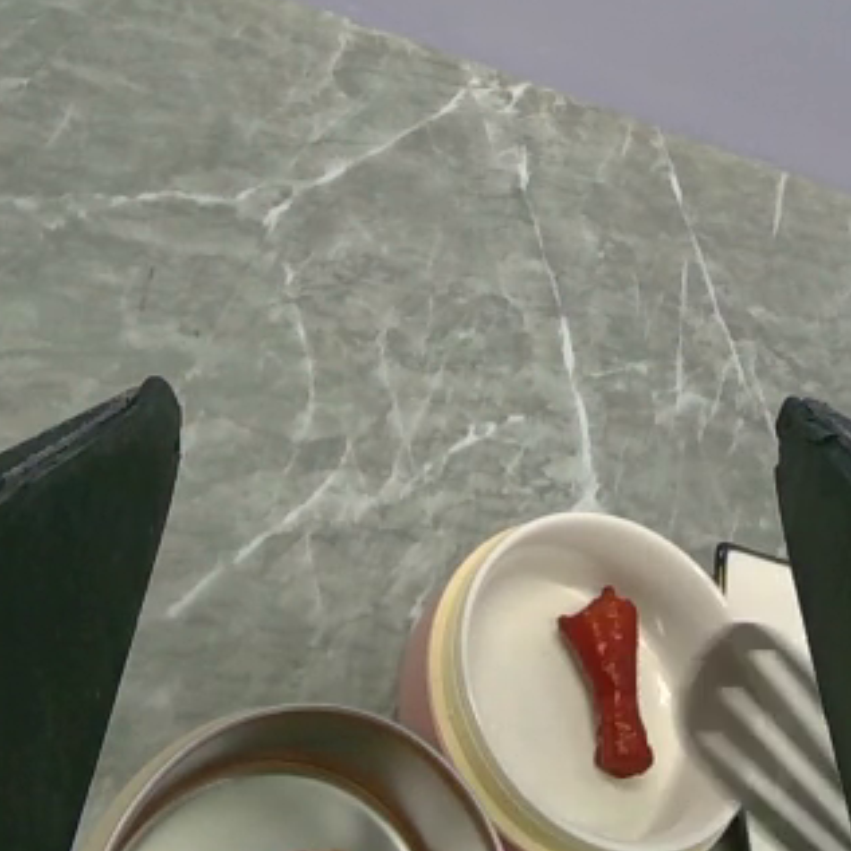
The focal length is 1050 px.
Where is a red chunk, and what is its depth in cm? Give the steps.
Location: (605, 632)
Edge pixels: (593, 601), (639, 775)
Apparent span = √((639 - 593)² + (775 - 601)²) = 180 px
True span ≈ 5.8 cm
Depth = focal length · true span / apparent span = 1050 · 5.8 / 180 = 33.8 cm
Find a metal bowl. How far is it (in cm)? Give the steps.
Location: (259, 787)
Edge pixels: (103, 817), (484, 817)
Apparent span = 484 - 103 = 381 px
True span ≈ 10.3 cm
Depth = focal length · true span / apparent span = 1050 · 10.3 / 381 = 28.4 cm
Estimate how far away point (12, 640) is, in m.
0.102
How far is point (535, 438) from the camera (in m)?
0.446
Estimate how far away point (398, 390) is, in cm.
43.2
